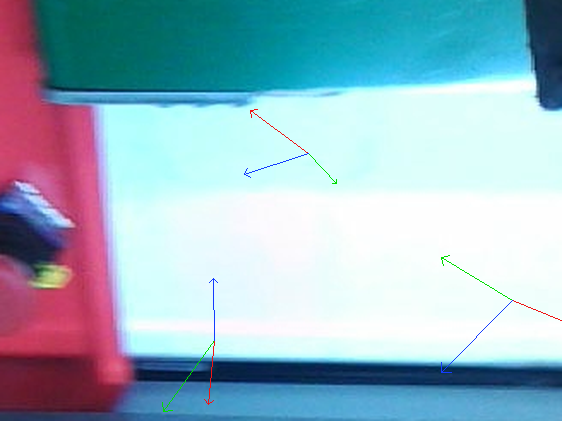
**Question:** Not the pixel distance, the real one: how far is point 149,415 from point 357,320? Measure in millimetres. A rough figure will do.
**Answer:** 120 millimetres

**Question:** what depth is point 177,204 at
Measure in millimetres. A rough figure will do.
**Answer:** 414 millimetres

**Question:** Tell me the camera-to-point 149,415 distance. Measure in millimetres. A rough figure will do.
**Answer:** 405 millimetres

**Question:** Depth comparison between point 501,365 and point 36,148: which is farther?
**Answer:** point 501,365

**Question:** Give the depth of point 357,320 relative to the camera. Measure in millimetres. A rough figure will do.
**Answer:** 446 millimetres

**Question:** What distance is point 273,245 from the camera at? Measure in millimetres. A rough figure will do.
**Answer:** 425 millimetres

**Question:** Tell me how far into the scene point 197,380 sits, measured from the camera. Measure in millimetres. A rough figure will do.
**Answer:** 459 millimetres

